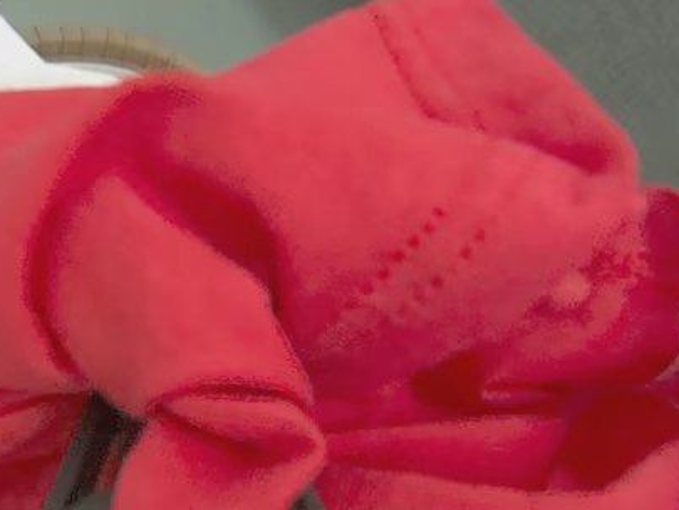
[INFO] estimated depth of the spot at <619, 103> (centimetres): 37
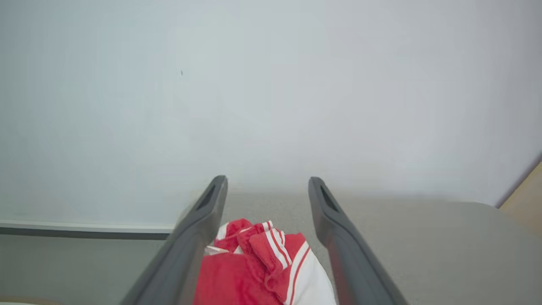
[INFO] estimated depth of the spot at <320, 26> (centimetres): 43
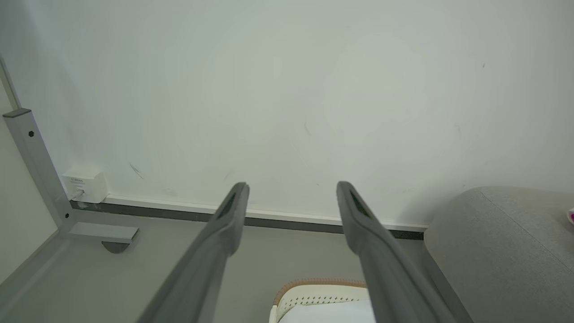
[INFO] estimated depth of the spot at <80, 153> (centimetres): 59
